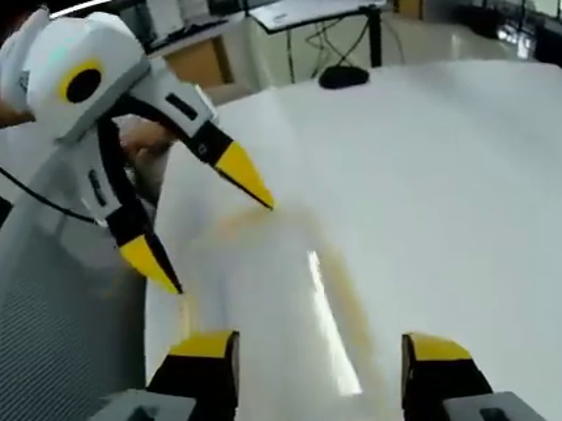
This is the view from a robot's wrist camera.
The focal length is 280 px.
Input: Given the spot at pixel [492, 233] and the spot at pixel [89, 115], return the one farther from the camera. Format: JSON
Output: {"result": "spot at pixel [492, 233]"}
Input: Which has the lower depth value, the spot at pixel [200, 181] or the spot at pixel [337, 337]? Format: JSON
Output: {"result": "spot at pixel [337, 337]"}
Input: Estimate how far the spot at pixel [337, 337] lies from the spot at pixel [89, 115] in the physical scene. Give it in centimetres. Format: JSON
Output: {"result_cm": 24.1}
Input: Along the viewing direction, how far away is the spot at pixel [183, 317] in centimetres? Format: JSON
Output: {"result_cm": 25.1}
Input: ok so the spot at pixel [412, 275] and the spot at pixel [488, 105], which one is further away from the camera in this shot
Format: JSON
Output: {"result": "spot at pixel [488, 105]"}
Input: Between the spot at pixel [412, 275] and the spot at pixel [488, 105], how far is it in centimetres? Format: JSON
Output: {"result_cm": 38.8}
